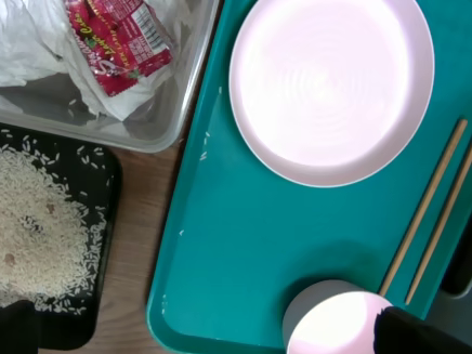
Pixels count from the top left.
<question>Say whether the round white plate at (331,66) is left of the gripper.</question>
<answer>Nope.</answer>
<question>Along the approach direction, how far is the round white plate at (331,66) past the fingertips?</question>
<answer>267 millimeters.</answer>
